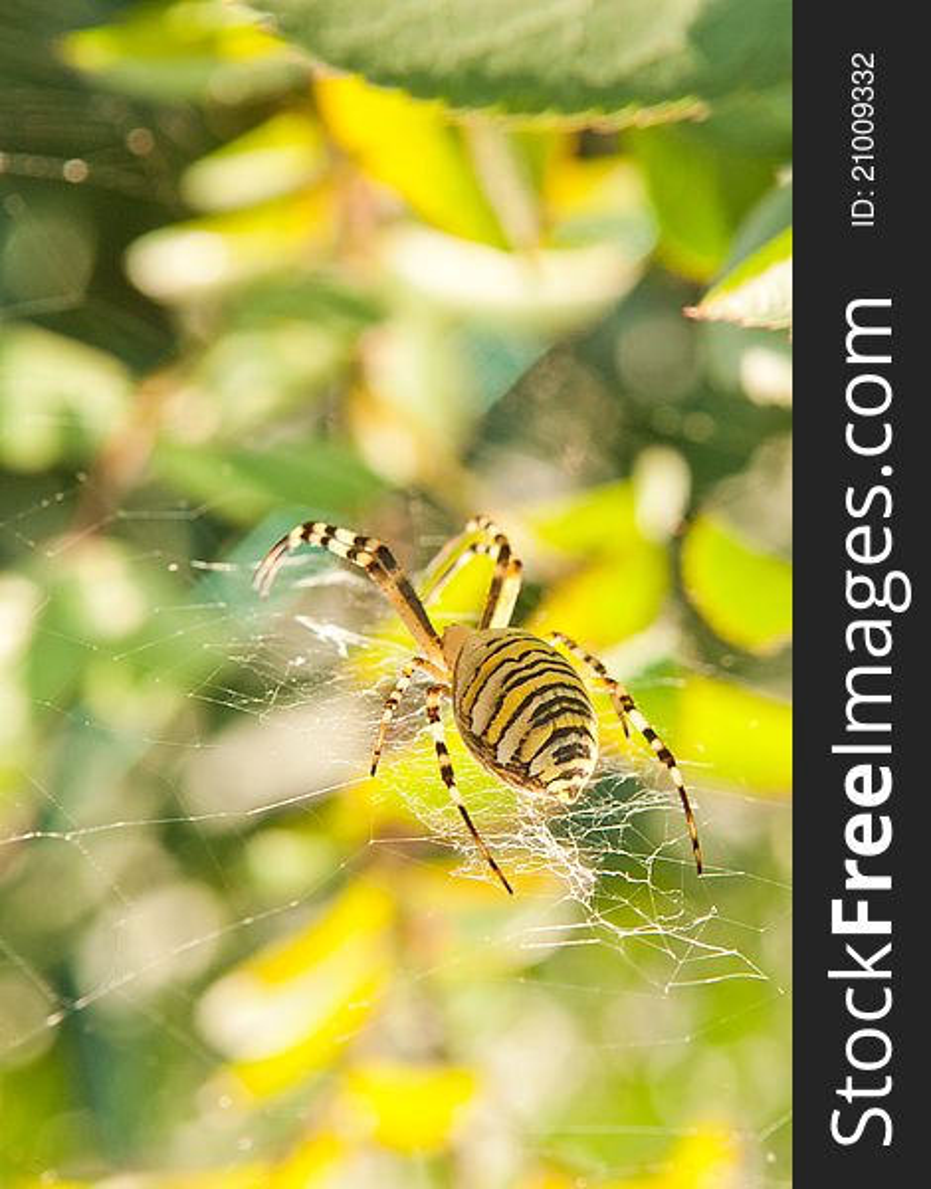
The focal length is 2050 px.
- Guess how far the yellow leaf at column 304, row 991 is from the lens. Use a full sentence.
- Along the camera's viewing axis, the yellow leaf at column 304, row 991 is 18.1 centimetres out.
